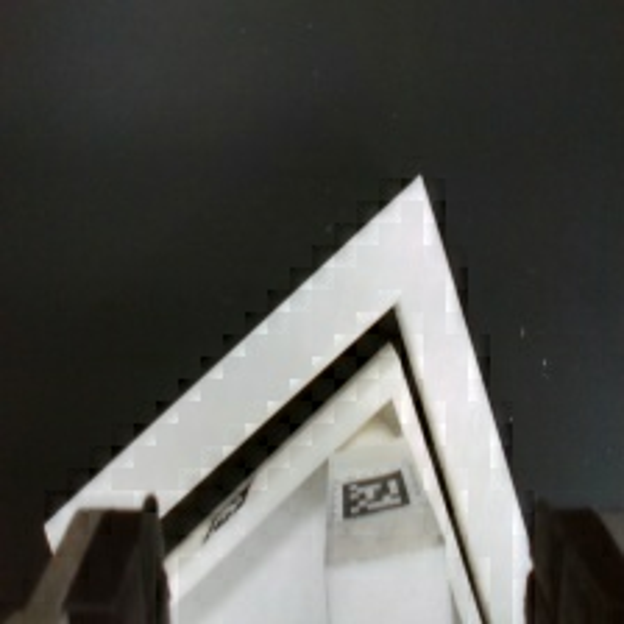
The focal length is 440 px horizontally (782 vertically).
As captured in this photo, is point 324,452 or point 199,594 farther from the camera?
point 199,594

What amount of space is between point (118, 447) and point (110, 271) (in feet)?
0.152

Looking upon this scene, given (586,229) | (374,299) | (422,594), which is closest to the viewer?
(422,594)

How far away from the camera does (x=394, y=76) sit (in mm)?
195

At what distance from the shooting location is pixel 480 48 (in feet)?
0.633

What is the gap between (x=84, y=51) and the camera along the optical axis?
0.203 m

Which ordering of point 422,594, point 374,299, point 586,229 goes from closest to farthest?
1. point 422,594
2. point 374,299
3. point 586,229

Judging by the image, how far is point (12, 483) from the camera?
0.692 ft

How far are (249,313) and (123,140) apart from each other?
73mm

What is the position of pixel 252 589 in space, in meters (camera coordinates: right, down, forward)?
(-0.030, 0.073, 0.204)

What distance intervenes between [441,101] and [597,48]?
67mm

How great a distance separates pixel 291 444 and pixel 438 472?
0.062 meters

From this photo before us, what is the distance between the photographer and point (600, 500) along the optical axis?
0.196 m

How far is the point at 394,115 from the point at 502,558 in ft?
0.367

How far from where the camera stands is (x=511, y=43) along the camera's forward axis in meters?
0.192

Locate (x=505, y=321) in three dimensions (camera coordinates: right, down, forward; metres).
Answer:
(0.084, 0.004, 0.196)

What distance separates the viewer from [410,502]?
12.9cm

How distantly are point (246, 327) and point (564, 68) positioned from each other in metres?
0.154

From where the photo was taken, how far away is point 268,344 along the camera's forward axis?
6.83 inches

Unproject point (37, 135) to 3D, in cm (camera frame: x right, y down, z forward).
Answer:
(-13.0, -4.5, 20.5)

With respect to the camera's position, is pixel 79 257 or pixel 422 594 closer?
pixel 422 594

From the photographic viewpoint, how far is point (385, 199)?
0.197 meters

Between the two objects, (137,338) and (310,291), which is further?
(137,338)
